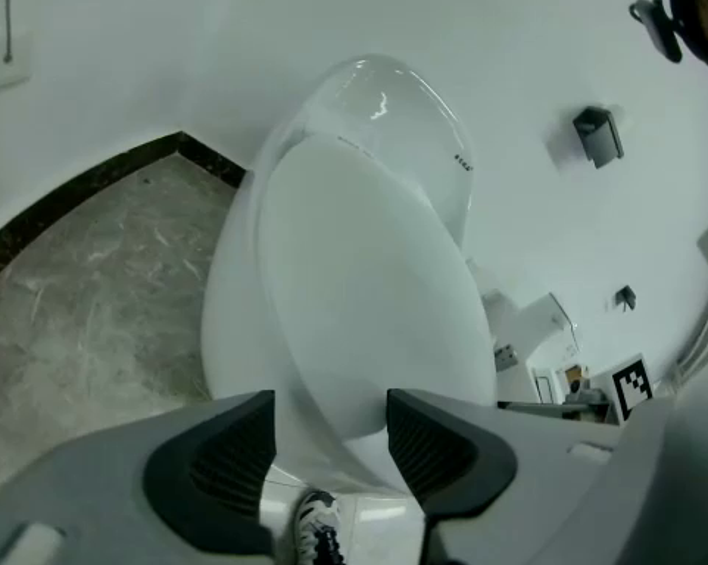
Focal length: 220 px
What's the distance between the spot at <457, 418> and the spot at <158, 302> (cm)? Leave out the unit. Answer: 58.0
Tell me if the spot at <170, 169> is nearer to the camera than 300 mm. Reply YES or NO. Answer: NO
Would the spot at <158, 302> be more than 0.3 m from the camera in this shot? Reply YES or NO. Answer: YES
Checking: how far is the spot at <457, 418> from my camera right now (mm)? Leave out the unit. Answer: 63
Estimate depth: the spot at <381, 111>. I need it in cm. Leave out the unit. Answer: 33.4
